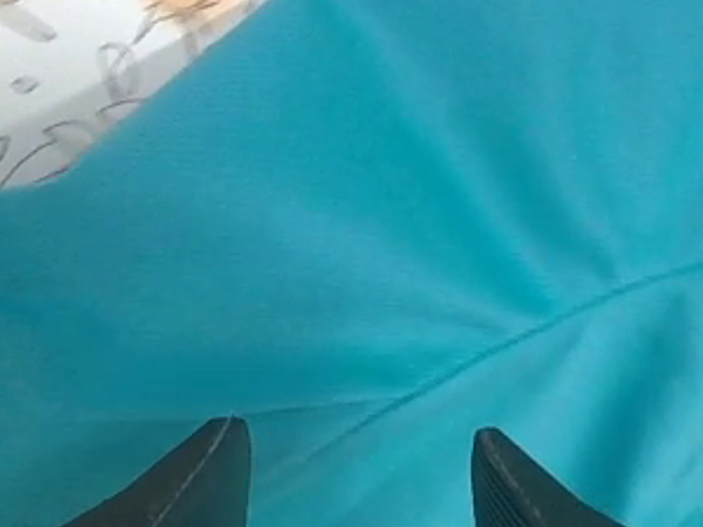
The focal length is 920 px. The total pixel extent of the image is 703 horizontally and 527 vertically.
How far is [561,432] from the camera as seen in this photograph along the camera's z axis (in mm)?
215

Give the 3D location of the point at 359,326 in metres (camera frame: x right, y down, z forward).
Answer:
(0.002, 0.013, 0.189)

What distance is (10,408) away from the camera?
0.538 ft

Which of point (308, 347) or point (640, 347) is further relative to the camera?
point (640, 347)

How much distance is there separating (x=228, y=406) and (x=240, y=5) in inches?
3.16

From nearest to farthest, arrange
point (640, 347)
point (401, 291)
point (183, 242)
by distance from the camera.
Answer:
point (183, 242), point (401, 291), point (640, 347)

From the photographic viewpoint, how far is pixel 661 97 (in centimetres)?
21.2

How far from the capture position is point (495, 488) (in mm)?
114

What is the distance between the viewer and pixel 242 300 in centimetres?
17.8

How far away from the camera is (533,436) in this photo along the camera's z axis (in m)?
0.214

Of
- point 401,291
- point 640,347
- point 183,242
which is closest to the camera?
point 183,242

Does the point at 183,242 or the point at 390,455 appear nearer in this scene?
the point at 183,242

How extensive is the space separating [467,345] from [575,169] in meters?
0.045

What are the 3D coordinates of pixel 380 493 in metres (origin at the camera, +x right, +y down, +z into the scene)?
(0.007, 0.053, 0.208)

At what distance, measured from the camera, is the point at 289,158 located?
0.591 ft

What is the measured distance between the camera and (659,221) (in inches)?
8.47

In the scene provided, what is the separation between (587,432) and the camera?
0.217m

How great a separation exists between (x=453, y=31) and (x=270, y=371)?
3.13 inches

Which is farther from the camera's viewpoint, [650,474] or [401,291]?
[650,474]

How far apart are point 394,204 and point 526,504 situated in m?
0.096

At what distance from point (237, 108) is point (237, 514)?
0.253 ft

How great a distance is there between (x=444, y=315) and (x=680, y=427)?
0.244 feet

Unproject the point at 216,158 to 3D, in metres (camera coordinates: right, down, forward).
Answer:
(-0.025, -0.019, 0.174)
